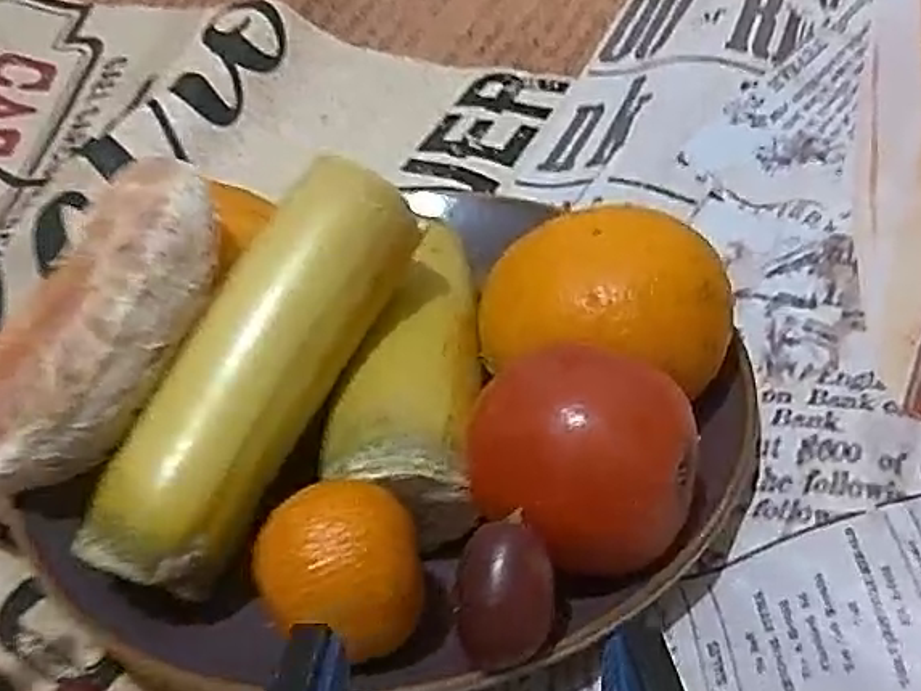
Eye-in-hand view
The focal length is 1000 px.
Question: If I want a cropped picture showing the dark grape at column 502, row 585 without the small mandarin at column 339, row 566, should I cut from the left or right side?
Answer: Left

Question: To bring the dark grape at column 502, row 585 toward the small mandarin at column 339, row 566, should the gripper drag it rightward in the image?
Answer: No

